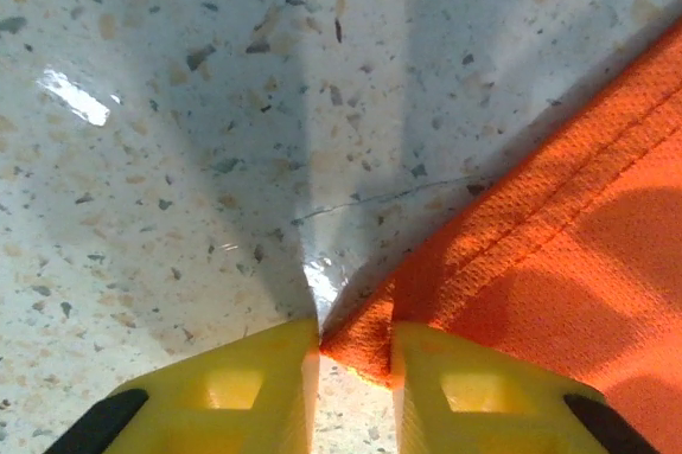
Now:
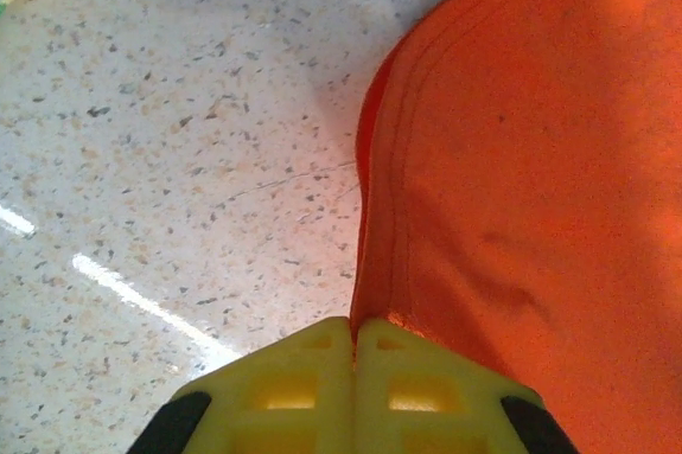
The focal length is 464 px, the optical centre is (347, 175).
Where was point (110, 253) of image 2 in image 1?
[66, 306]
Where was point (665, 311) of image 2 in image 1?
out of view
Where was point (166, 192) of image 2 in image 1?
[165, 205]
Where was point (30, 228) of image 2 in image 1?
out of view
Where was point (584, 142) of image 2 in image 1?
out of view
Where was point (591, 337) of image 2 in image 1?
out of view
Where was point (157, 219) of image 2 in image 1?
[149, 254]
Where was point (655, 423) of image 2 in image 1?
out of view
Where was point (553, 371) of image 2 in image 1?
out of view
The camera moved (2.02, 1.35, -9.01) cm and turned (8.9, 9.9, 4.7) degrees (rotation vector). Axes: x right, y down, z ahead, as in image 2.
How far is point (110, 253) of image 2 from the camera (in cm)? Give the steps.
Match in image 1: (66, 306)
Lens distortion: small
Corrected for the turn = (66, 306) rotated by (-8.9, -9.9, -4.7) degrees = (-65, 445)
Parallax in y = 445 - 253 = 192 px
Pixels from centre = 445 - 175 = 270 px
Depth = (focal length × move down - pixels from centre × move ahead) / parallax = (464 × 1.35 - 270 × (-9.01)) / 192 = (626.4 - (-2432.7)) / 192 = 3059.1 / 192 = 15.9 cm
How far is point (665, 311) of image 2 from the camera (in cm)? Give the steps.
Match in image 1: out of view, so can't triangulate
Depth ≈ 25.4 cm
